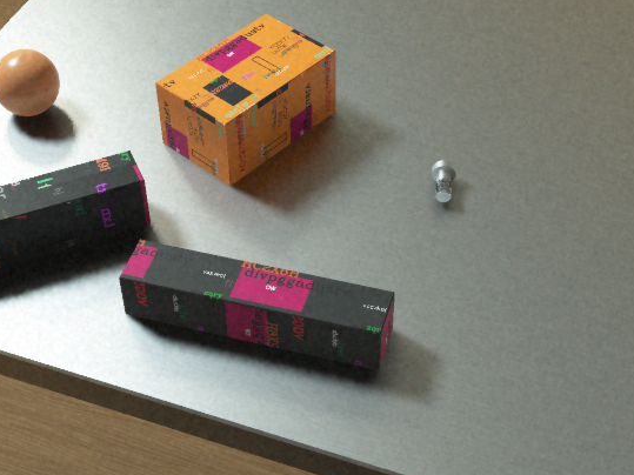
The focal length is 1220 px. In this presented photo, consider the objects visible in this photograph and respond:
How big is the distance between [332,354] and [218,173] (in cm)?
20.8

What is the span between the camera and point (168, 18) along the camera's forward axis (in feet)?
3.74

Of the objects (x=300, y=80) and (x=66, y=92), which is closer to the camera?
(x=300, y=80)

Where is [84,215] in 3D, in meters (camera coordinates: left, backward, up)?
(0.175, -0.911, 0.016)

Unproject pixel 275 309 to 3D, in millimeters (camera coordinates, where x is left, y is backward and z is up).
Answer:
(28, -829, -49)

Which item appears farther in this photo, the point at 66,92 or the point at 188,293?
the point at 66,92

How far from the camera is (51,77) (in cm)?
101.2

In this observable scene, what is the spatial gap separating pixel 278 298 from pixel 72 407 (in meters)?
0.89

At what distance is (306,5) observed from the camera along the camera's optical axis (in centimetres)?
115.3

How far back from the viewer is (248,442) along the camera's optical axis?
0.82m

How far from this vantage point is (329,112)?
1033 mm

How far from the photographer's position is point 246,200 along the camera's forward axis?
3.160ft

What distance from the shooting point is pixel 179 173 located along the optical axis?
0.99m

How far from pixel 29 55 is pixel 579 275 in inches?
18.85

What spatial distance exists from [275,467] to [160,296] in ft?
2.53

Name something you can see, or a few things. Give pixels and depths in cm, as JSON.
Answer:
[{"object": "ball", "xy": [25, 82], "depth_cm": 99.9}, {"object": "box", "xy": [247, 98], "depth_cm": 95.1}, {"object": "bolt", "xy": [444, 179], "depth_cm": 95.7}]

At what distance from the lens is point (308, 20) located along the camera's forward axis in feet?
3.72

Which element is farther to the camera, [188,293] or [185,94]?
[185,94]
